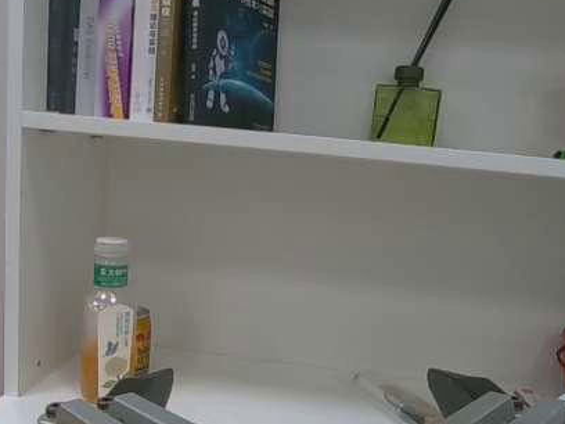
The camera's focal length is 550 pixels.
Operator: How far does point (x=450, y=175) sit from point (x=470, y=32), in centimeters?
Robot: 20.2 centimeters.
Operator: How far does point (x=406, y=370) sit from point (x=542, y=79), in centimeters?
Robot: 45.4 centimeters.
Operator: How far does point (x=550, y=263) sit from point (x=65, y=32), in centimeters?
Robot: 70.9 centimeters.
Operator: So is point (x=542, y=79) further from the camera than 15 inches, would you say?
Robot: Yes.
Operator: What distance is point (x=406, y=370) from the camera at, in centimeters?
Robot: 81.0 centimeters.
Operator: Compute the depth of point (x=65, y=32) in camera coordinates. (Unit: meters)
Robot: 0.648 meters.
